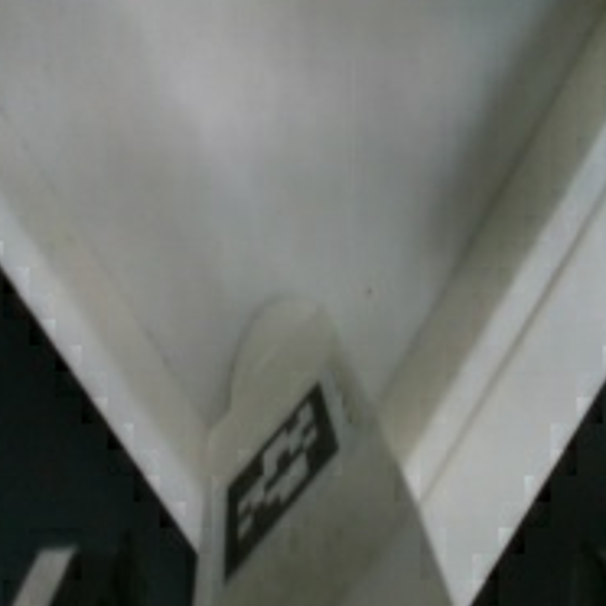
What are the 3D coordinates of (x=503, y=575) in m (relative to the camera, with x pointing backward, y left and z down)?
(-0.160, -0.063, 0.048)

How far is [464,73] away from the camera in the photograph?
140 millimetres

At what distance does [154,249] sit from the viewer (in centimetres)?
13.5

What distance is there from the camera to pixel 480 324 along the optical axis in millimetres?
124

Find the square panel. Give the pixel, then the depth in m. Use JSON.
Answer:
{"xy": [311, 184], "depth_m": 0.138}

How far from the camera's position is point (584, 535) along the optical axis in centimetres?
16.2

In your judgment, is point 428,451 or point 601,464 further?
point 601,464

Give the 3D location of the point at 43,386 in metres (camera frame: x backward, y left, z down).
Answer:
(-0.137, 0.067, 0.012)

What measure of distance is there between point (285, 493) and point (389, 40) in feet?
0.278

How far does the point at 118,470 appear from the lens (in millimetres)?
142

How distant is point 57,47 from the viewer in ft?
0.417

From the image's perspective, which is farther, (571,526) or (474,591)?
(571,526)

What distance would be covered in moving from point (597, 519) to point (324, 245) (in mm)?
103

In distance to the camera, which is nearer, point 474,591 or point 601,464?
point 474,591

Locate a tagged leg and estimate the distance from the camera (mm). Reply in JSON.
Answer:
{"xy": [311, 493], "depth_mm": 75}

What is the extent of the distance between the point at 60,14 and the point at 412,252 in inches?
3.76

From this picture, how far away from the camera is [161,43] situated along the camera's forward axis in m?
0.130

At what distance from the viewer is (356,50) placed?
13.6 cm
